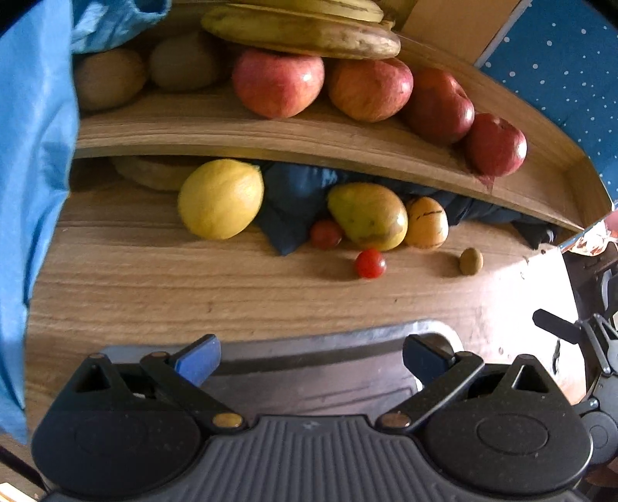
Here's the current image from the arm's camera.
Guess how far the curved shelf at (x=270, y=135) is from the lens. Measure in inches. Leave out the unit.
7
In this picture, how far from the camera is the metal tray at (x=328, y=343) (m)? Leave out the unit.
0.20
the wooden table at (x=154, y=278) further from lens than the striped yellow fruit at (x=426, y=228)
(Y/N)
N
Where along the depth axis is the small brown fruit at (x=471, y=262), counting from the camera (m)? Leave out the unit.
0.26
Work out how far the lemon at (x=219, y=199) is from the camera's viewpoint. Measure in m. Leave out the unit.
0.18
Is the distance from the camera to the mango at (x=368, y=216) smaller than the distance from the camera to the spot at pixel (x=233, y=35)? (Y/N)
N
